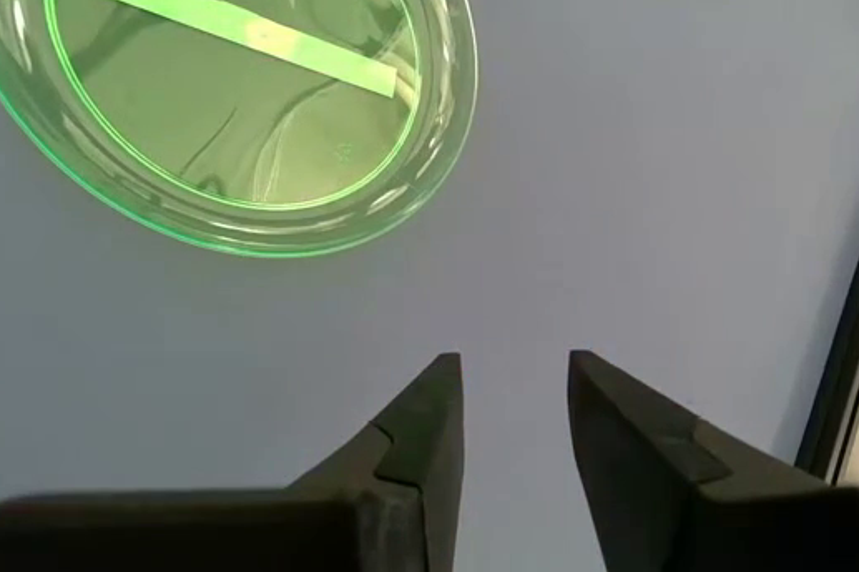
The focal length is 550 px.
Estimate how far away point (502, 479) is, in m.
0.223
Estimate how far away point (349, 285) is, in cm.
19.5
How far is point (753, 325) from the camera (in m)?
0.319
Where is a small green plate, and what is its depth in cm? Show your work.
Position in the image: (241, 112)
Opposite edges: (20, 126), (469, 126)
Size in the image = 469 − 20 = 449 px
True size ≈ 14.9 cm
Depth = focal length × true size / size in the image = 550 × 14.9 / 449 = 18.3 cm
